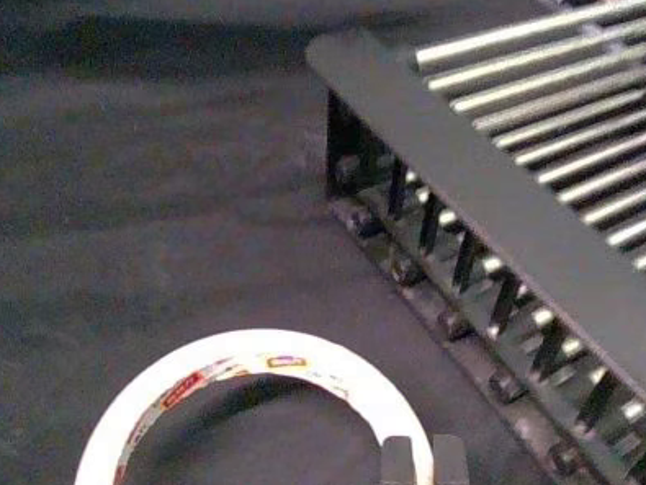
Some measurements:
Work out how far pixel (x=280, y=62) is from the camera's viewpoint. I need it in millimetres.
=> About 401 mm.
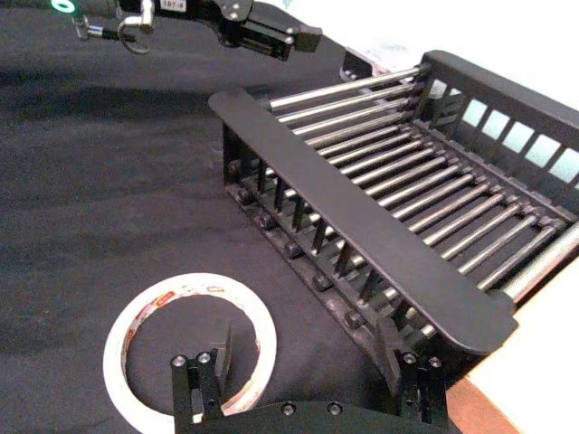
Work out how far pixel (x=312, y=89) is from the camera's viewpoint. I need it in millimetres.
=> About 466 mm.
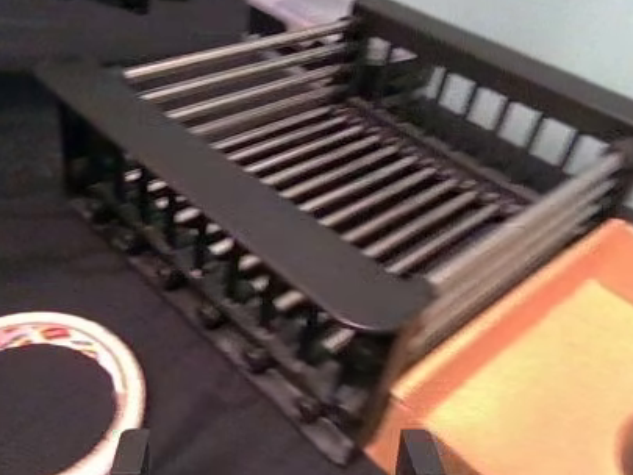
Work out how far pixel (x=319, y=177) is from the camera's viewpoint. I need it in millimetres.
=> About 383 mm.
